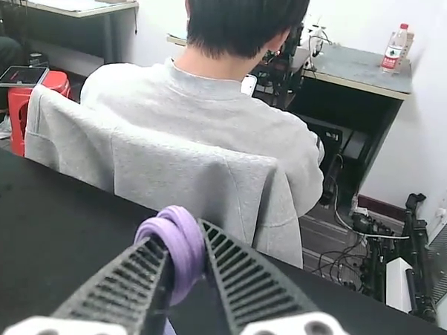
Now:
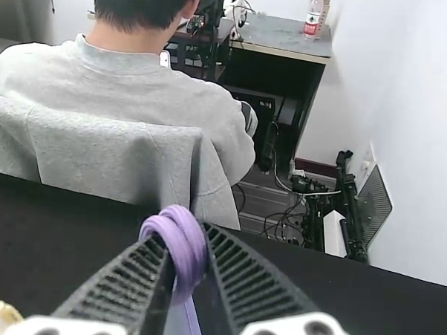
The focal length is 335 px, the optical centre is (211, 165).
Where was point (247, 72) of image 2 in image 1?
[316, 101]
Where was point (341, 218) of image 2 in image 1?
[408, 267]
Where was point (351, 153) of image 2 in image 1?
[424, 197]
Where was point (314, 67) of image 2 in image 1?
[390, 102]
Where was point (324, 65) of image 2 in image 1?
[401, 101]
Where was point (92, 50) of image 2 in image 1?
[179, 74]
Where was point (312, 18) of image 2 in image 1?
[392, 52]
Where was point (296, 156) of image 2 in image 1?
[360, 192]
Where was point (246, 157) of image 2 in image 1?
[315, 191]
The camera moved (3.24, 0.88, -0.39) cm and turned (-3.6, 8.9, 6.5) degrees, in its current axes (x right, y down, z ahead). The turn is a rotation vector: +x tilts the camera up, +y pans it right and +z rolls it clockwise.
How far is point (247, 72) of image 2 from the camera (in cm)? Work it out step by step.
Match in image 1: (316, 101)
Lens distortion: small
With the camera's turn undone = (316, 101) rotated by (3.6, -8.9, -6.5) degrees = (253, 73)
Shift in x = 253 − 247 = 6 px, too small to triangulate
Depth by eye ≈ 180.3 cm
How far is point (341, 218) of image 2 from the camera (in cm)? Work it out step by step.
Match in image 1: (408, 267)
Lens distortion: small
With the camera's turn undone = (408, 267) rotated by (3.6, -8.9, -6.5) degrees = (349, 220)
Shift in x = 349 − 341 = 8 px, too small to triangulate
Depth by eye ≈ 140.9 cm
